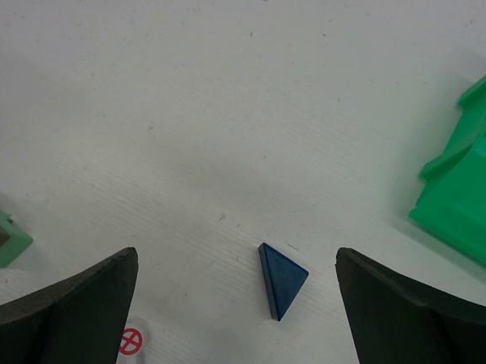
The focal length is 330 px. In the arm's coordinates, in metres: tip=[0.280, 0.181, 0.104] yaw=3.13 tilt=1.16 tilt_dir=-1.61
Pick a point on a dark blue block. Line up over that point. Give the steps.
Dark blue block: pixel (284, 277)
Going straight down, the gripper lands at: (230, 272)
Gap right in the image ~ 0.036 m
Gap up in the image ~ -0.007 m
Image right, in the arm's axes = (cos(yaw), sin(yaw)) = (cos(3.13), sin(3.13)) = (-1.000, 0.012)
Image up, in the arm's axes = (-sin(yaw), cos(yaw)) = (-0.012, -1.000)
Move = gap right * image right + gap up * image up = 0.036 * (-1.000, 0.012) + (-0.007) * (-0.012, -1.000) = (-0.036, 0.007) m
Goal = tip + move = (0.280, 0.181) + (-0.036, 0.007) = (0.244, 0.188) m
Length of the move = sqrt((-0.036)**2 + 0.007**2) = 0.037 m
Lined up before moving (within 0.02 m)? 0.037 >= 0.02, so no
